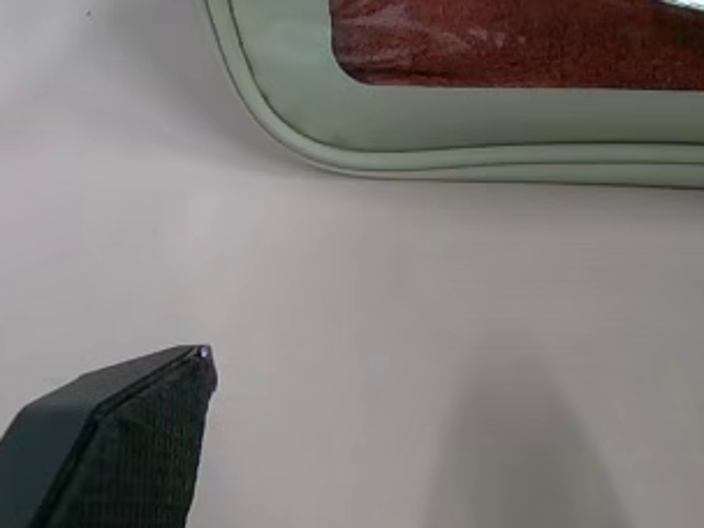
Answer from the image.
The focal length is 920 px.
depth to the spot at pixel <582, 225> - 18.1 cm.
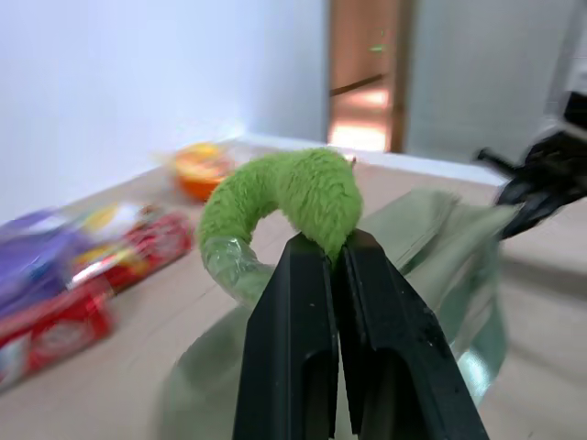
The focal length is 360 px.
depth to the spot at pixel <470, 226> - 22.3 cm.
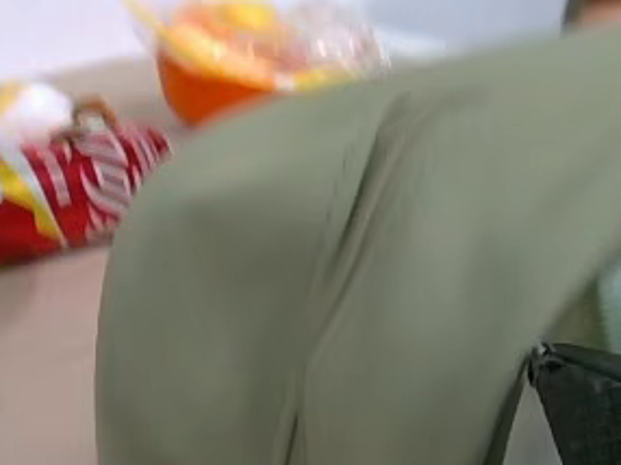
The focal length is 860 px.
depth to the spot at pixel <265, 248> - 12.5 cm.
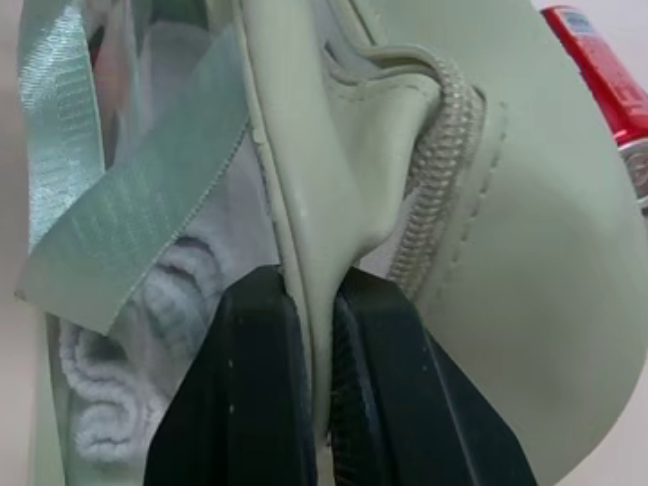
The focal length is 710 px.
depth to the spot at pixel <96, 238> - 12.9 cm.
